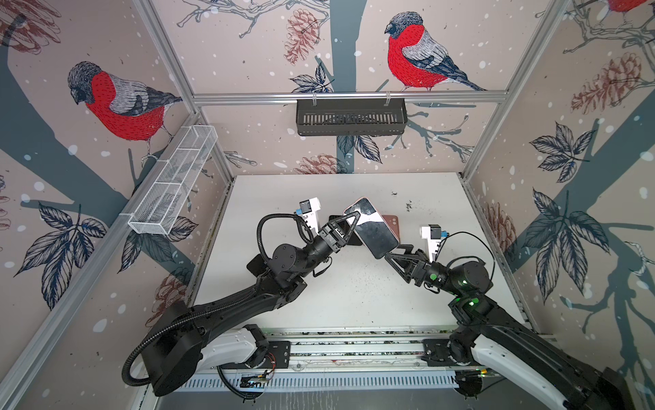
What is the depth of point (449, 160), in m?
1.239
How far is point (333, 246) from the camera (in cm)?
55.9
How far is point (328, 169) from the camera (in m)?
1.270
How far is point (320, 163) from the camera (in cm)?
124.7
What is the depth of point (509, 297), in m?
0.869
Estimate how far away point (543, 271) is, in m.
0.807
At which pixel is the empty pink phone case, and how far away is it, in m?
(391, 221), 1.071 m
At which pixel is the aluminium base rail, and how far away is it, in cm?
(311, 351), 75.7 cm
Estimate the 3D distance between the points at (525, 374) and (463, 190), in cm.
81.5
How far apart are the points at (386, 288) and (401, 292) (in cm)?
5.1
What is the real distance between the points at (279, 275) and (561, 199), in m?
0.826
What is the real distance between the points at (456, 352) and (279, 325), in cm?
53.4
